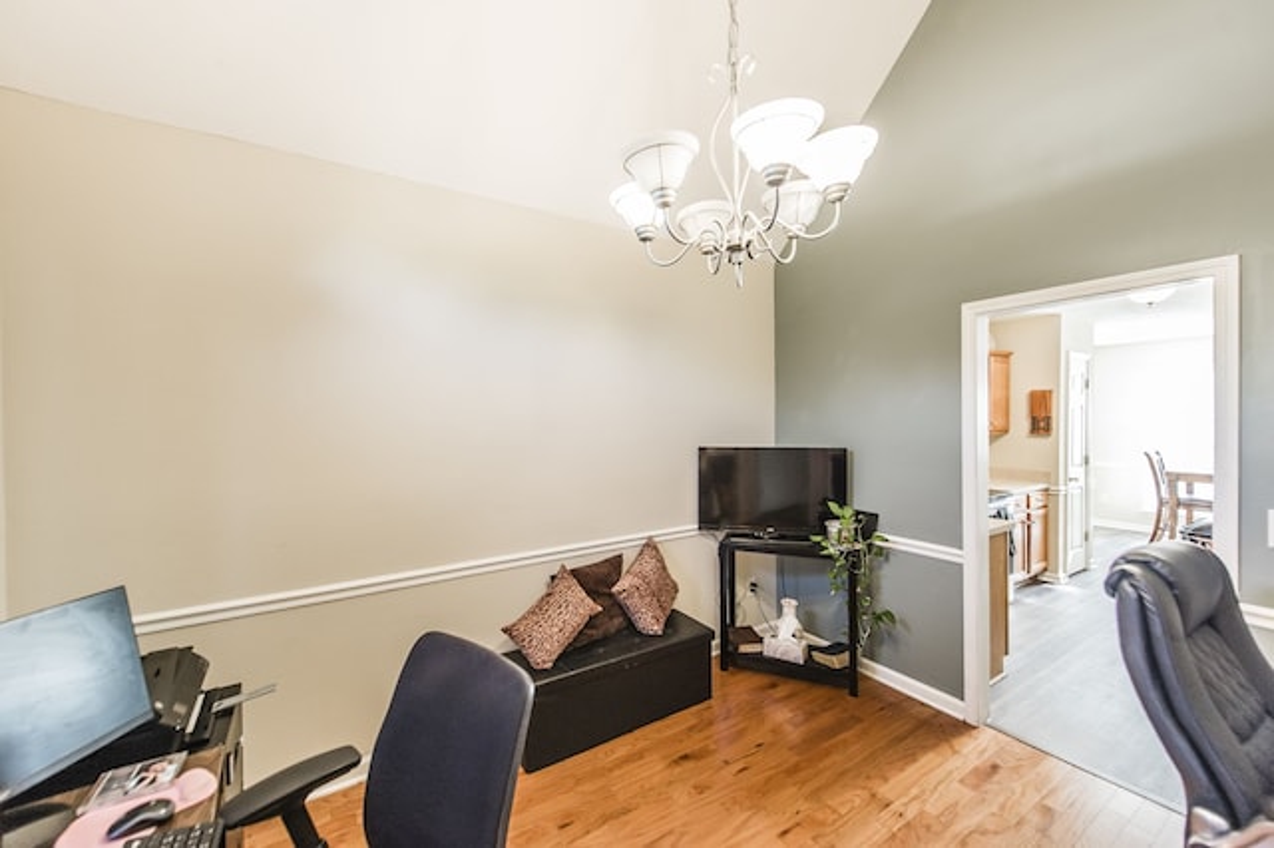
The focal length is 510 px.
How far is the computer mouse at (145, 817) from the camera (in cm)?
107.2
